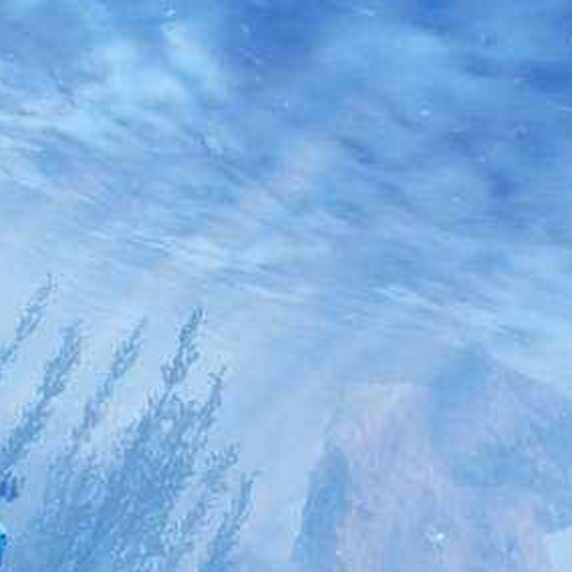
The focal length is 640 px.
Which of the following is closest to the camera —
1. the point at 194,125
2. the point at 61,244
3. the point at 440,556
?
the point at 194,125

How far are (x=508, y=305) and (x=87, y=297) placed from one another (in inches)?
1577

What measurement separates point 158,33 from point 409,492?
16039mm

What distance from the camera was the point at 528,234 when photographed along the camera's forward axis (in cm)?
1475

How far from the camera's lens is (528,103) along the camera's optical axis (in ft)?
35.3

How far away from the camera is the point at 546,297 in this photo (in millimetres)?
17423

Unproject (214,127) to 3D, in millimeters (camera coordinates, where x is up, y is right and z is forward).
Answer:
(3972, -1805, 16012)

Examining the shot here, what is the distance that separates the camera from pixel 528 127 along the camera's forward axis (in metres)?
11.3

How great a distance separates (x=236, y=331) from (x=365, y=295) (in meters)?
17.5

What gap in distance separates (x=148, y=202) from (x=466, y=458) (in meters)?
14.4

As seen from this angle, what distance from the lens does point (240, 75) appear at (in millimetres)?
13381

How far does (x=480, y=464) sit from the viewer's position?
22.4 meters

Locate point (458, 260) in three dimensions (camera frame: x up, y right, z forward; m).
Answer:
(0.70, 4.64, 17.52)

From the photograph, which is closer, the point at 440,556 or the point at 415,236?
the point at 415,236

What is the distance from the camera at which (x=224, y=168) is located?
18.0 m

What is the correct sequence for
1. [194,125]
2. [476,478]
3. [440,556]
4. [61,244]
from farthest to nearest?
[61,244] > [476,478] > [440,556] > [194,125]

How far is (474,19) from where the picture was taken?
31.3ft

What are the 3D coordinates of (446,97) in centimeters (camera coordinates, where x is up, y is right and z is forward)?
(336, 283, 1145)

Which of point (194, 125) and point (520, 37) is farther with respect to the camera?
point (194, 125)

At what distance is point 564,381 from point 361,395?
289 inches

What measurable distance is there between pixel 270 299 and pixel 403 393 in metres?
8.38

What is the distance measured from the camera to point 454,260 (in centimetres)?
1763

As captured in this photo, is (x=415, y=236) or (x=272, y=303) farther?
(x=272, y=303)
